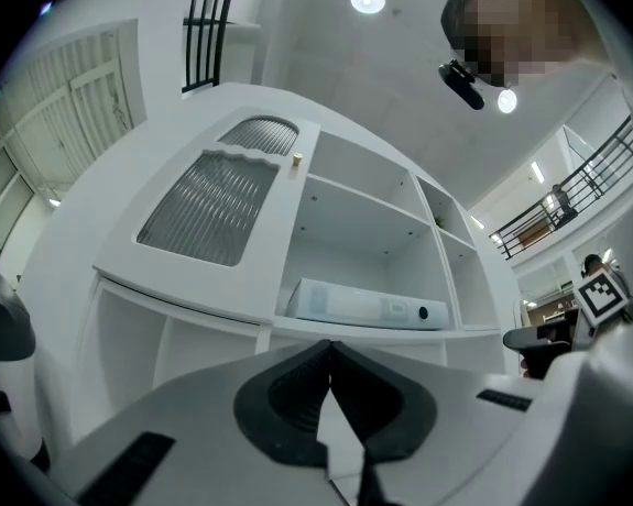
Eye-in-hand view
Question: Is the spot at pixel (299, 182) less than 17 inches from the camera? Reply YES or NO.
Answer: YES

Question: how much further back is the spot at pixel (301, 292) compared to the spot at pixel (207, 301)
Report lengths in inches.
Answer: 2.1 inches

Question: What is the depth value of the spot at pixel (284, 332), in inches?
Answer: 8.0 inches

Question: The spot at pixel (292, 279) and the spot at pixel (214, 171): which one is nearer to the camera?
Answer: the spot at pixel (214, 171)

Question: What's the distance from my viewpoint to the spot at pixel (251, 140), in inches?
Answer: 14.2 inches

Question: Q: distance between the spot at pixel (301, 292) and the spot at pixel (207, 301), in inches?
Answer: 4.7 inches

